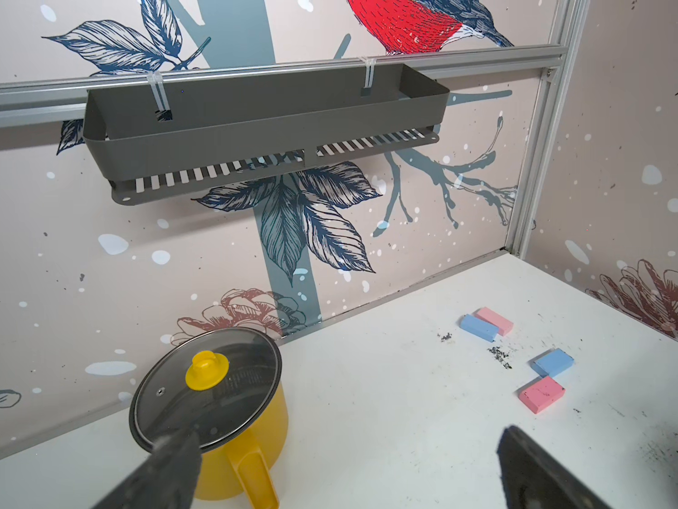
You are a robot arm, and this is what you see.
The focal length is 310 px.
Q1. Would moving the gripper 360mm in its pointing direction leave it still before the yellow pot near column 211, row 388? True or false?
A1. False.

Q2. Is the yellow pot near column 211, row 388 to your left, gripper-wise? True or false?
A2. True.

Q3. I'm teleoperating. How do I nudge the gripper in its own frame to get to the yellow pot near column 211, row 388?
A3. Left: 155mm, down: 187mm, forward: 191mm.

